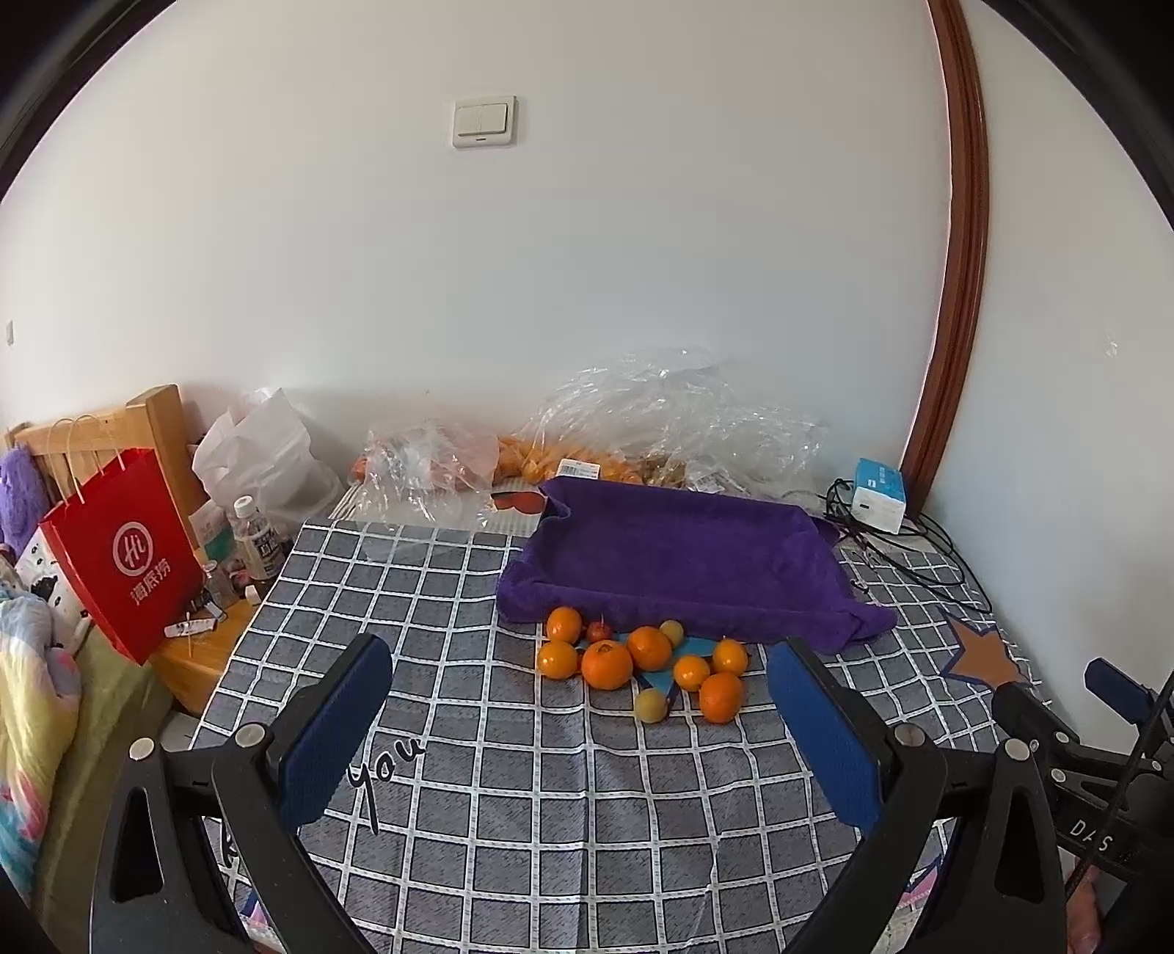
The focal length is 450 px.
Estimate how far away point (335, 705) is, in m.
0.076
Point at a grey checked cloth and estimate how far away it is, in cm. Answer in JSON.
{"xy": [507, 809], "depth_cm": 25.5}
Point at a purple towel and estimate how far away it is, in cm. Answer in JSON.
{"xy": [752, 571], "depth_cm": 48.7}
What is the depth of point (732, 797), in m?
0.263
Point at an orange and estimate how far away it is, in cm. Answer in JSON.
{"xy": [605, 660], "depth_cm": 34.4}
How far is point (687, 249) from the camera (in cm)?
55.1
